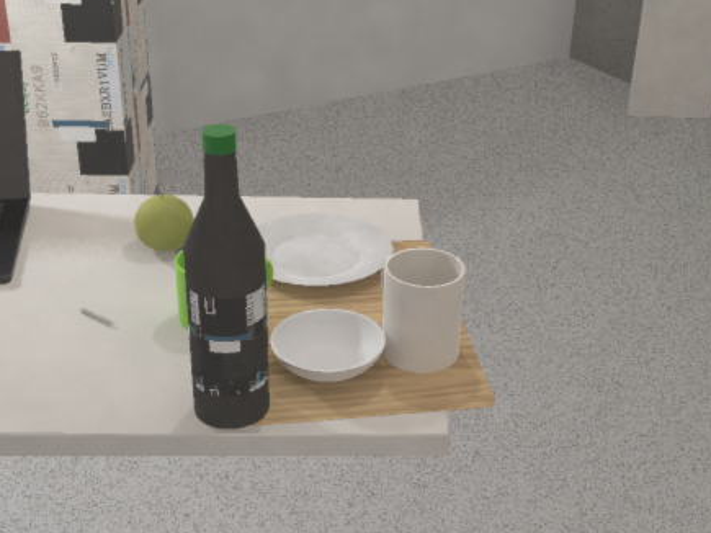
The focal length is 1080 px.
distance from camera to pixel (128,442)?
[A] 42.2 inches
[B] 90.2 inches
A
I'd like the distance from the camera to the bowl near (327,344).
[A] 47.2 inches
[B] 29.6 inches
[C] 75.5 inches
[D] 120.5 inches
A
How much more distant than the bottle near (226,295) is pixel (306,219)?
[A] 17.6 inches
[B] 8.5 inches
A
Measure the straight-line distance from the mug near (422,309) to the bottle near (226,295).
[A] 29.1 inches
[B] 52.6 inches
[C] 9.0 inches
[D] 16.2 inches
C
depth from camera for the mug near (422,309)
[A] 44.2 inches
[B] 87.6 inches
[C] 62.2 inches
[D] 123.2 inches
A
Find the distance between pixel (278,265) and the camera.
[A] 25.1 inches
[B] 11.9 inches
[C] 53.4 inches
C
Relative to the camera, is pixel (31,87) nearer than pixel (443,358)?
[A] Yes
[B] No
B
